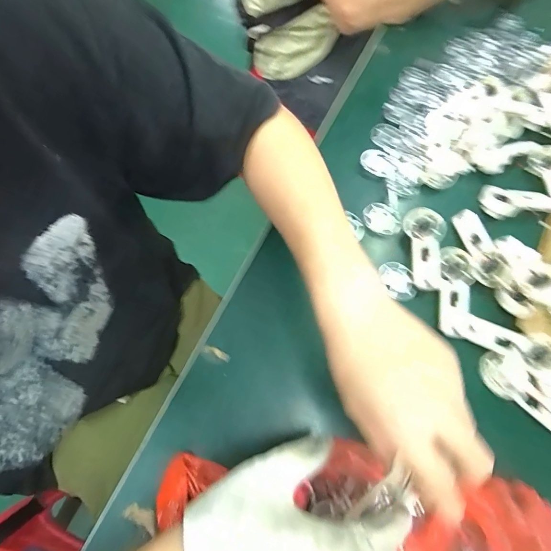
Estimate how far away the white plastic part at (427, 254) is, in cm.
39.0
